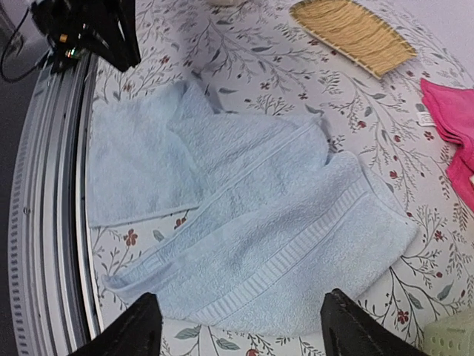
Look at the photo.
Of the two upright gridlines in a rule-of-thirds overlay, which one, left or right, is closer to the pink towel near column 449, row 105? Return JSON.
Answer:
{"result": "right"}
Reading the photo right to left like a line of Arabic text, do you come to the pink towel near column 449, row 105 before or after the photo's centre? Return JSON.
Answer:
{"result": "before"}
